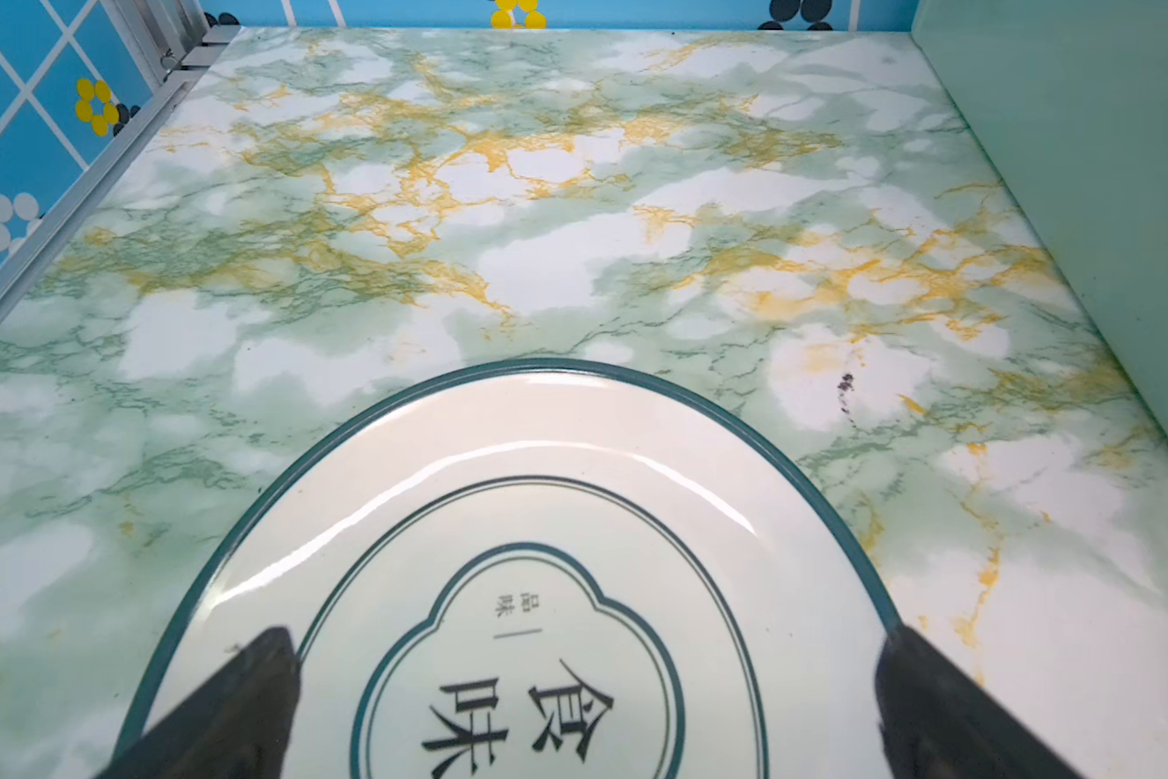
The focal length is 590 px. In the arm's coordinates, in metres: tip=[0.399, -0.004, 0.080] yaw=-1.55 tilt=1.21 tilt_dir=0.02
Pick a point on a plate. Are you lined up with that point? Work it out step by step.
Plate: at (585, 610)
Going straight down, the gripper lands at: (580, 742)
Offset right in the picture ≈ 0.002 m
Offset up in the picture ≈ 0.028 m
Picture right, in the arm's axes = (cos(yaw), sin(yaw)) = (cos(-1.55), sin(-1.55)) = (0.021, -1.000)
Picture up, in the arm's axes = (-sin(yaw), cos(yaw)) = (1.000, 0.021)
Move = offset right * picture right + offset up * picture up = 0.002 * (0.021, -1.000) + 0.028 * (1.000, 0.021) = (0.028, -0.001) m
New position = tip + move = (0.399, -0.004) + (0.028, -0.001) = (0.427, -0.005) m
Length of the move = sqrt(0.028^2 + (-0.001)^2) = 0.028 m
Lined up (within 0.02 m)? 0.028 >= 0.02, so no
